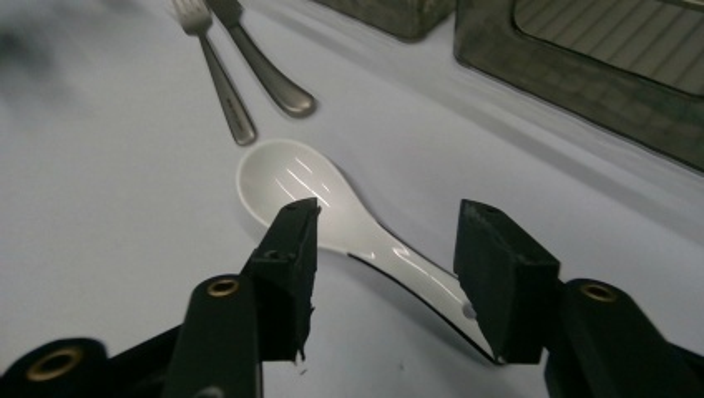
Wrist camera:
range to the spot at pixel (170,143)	8 inches
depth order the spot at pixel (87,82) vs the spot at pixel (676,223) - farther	the spot at pixel (87,82)
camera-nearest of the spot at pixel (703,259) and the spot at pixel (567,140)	the spot at pixel (703,259)
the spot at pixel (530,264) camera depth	3 inches
